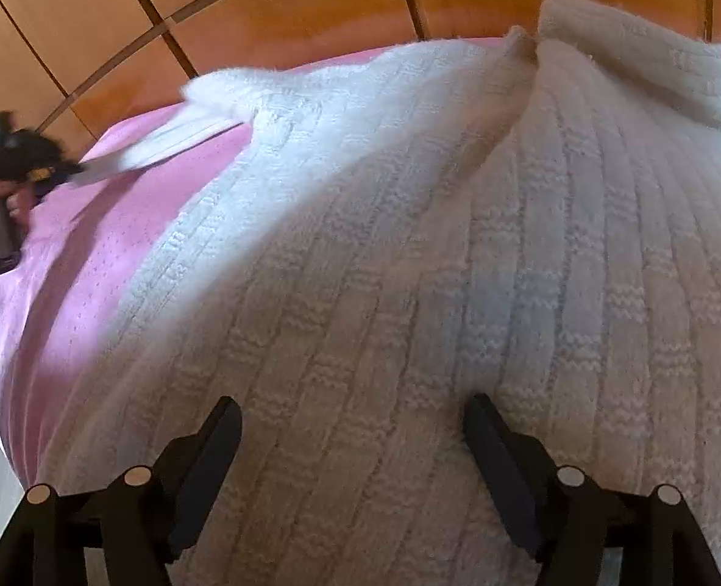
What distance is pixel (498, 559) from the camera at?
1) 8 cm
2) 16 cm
1) 8 cm

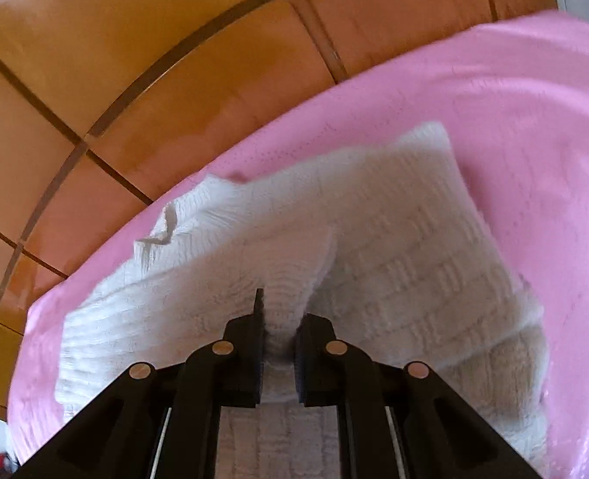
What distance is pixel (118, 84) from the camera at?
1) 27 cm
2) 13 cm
1) 27 cm

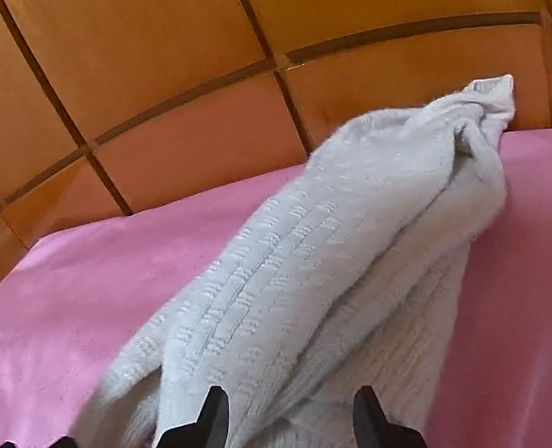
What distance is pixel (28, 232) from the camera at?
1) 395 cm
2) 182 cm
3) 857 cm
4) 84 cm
4) 84 cm

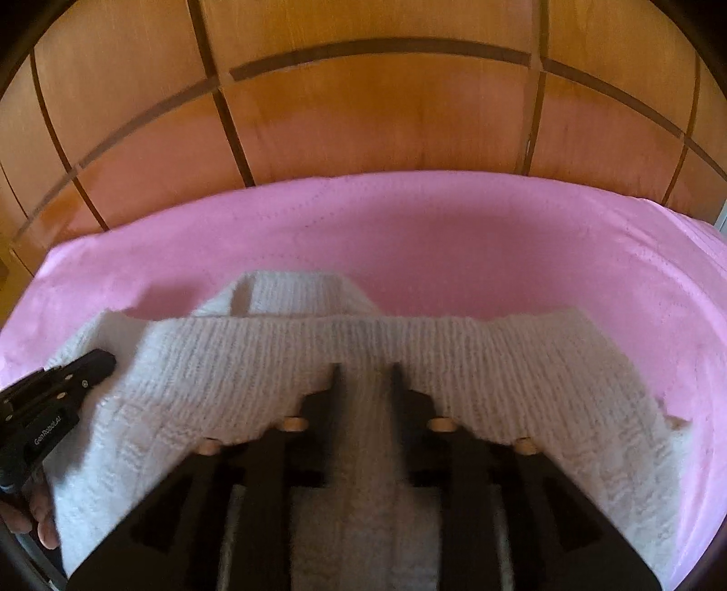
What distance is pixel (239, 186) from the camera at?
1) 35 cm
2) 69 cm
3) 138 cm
1) 35 cm

